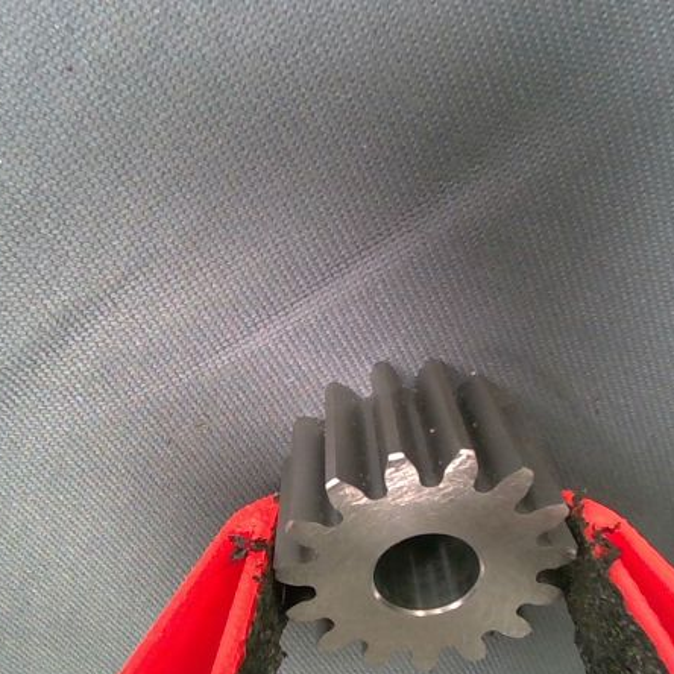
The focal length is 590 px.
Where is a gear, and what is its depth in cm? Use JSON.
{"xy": [412, 532], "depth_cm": 7.5}
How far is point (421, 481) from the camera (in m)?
0.072
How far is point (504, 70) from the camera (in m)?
0.073
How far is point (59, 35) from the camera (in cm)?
6.8
